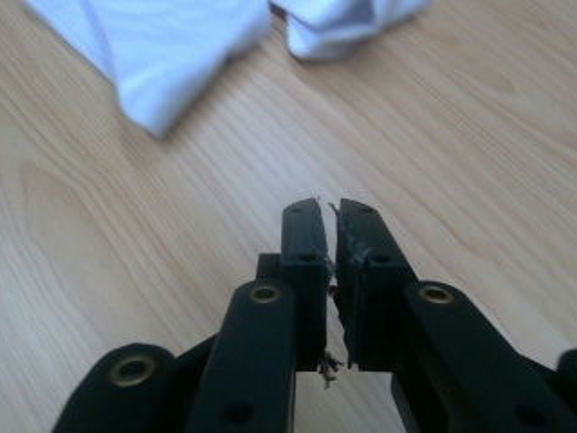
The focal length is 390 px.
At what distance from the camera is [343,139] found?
7.43 inches

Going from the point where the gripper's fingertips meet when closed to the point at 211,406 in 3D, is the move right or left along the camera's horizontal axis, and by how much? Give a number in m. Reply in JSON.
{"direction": "left", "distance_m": 0.018}

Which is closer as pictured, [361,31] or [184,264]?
[184,264]

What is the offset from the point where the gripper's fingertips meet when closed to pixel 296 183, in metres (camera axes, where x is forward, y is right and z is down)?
(0.063, -0.005, -0.021)

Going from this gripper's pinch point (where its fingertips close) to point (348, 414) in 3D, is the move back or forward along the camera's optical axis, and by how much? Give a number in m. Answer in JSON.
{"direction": "forward", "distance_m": 0.027}

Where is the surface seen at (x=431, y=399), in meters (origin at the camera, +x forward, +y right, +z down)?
(0.062, 0.023, 0.029)

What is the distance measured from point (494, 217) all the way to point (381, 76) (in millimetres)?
92

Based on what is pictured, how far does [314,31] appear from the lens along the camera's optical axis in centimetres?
20.4

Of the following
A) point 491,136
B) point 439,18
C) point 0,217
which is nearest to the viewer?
point 0,217

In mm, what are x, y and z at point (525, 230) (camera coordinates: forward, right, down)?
(179, 109, 6)

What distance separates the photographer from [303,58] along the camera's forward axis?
0.207 m

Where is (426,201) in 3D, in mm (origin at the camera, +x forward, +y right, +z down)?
(180, 63, -7)

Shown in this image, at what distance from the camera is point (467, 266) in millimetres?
168

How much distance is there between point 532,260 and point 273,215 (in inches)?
4.60

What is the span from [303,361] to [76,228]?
11.8 centimetres

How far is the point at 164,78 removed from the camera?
187 mm

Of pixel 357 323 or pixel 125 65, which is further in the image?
pixel 125 65

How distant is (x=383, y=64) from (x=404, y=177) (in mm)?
72

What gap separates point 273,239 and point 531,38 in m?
0.208

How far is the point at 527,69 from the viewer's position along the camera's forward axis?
0.737 ft

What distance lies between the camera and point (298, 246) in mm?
84

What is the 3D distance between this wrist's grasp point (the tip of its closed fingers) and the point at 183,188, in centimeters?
8.0

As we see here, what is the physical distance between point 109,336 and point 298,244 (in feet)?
0.309

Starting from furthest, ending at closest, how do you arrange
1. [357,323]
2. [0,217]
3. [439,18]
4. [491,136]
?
[439,18]
[491,136]
[0,217]
[357,323]

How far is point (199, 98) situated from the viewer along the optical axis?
0.189 meters

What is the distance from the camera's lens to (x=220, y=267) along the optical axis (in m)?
0.155

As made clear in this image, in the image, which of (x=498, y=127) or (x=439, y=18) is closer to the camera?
(x=498, y=127)
